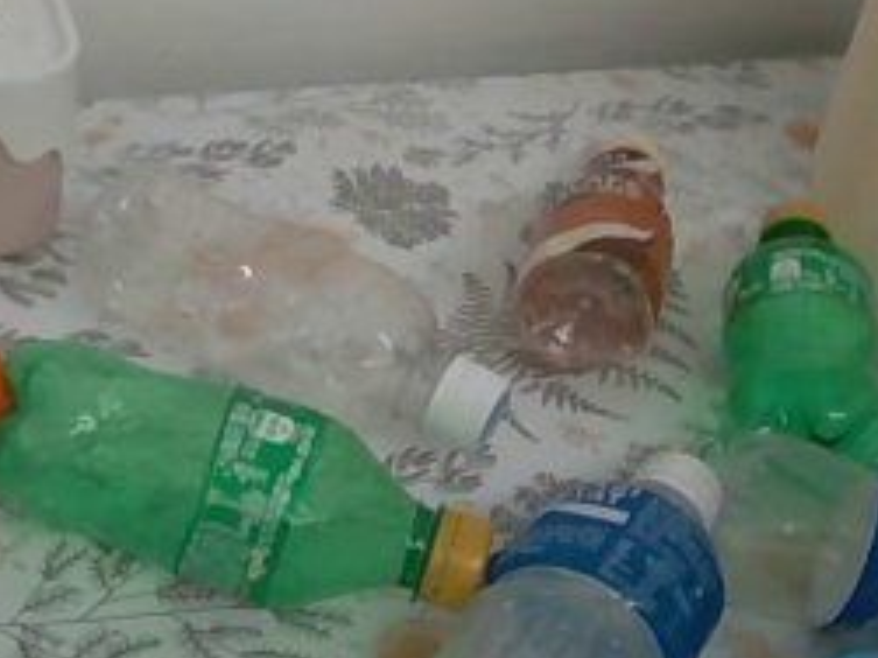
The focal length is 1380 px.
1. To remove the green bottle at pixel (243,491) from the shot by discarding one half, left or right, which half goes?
Left
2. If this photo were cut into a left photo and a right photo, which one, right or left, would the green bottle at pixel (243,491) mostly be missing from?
Right
